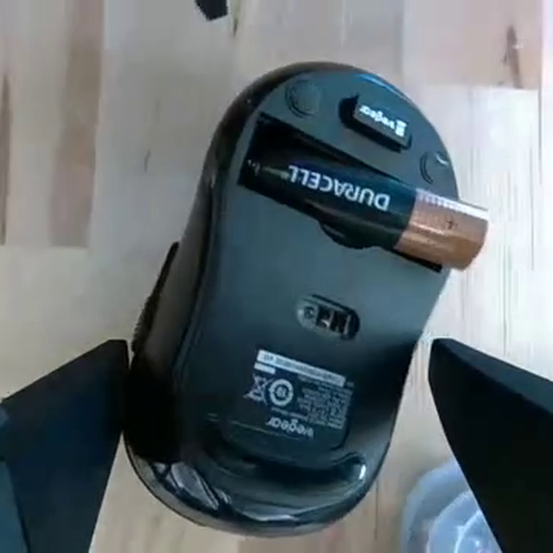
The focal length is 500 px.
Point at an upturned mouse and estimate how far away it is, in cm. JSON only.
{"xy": [289, 292], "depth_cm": 9.2}
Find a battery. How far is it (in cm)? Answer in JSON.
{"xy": [366, 197], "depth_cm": 9.5}
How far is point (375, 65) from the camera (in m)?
0.146
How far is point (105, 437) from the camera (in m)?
0.090
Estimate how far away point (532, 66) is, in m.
0.150
